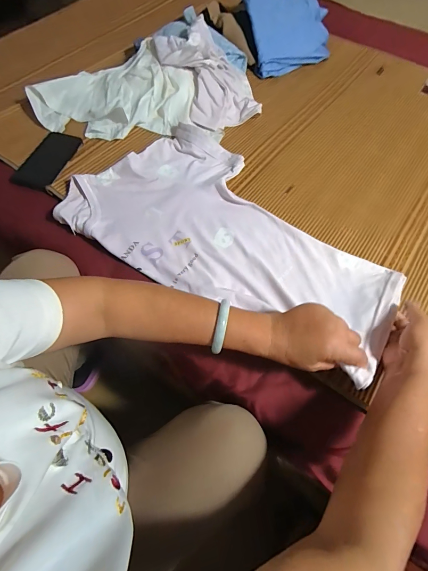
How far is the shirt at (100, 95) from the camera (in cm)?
71.2
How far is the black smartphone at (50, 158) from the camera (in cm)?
63.6
